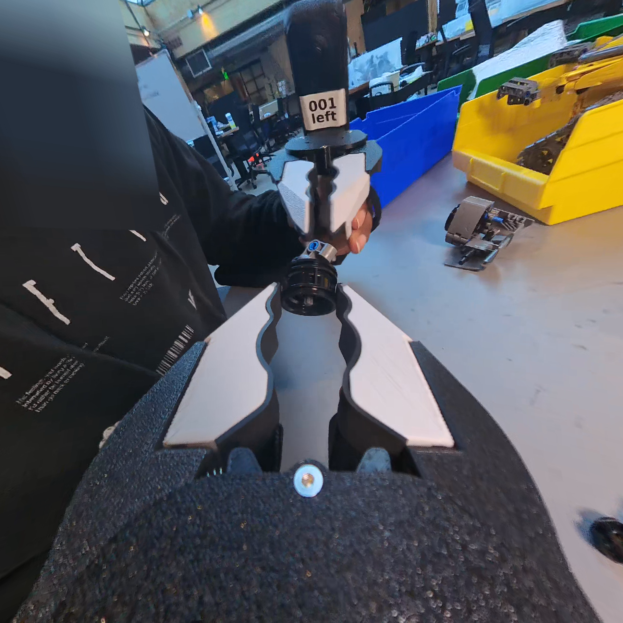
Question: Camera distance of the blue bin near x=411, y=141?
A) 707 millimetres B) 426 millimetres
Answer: B

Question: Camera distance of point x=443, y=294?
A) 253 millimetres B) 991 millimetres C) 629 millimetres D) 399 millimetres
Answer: A

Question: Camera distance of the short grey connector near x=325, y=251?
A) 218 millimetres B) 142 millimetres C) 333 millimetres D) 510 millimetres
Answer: B

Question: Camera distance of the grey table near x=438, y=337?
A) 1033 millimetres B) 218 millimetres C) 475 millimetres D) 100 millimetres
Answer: B

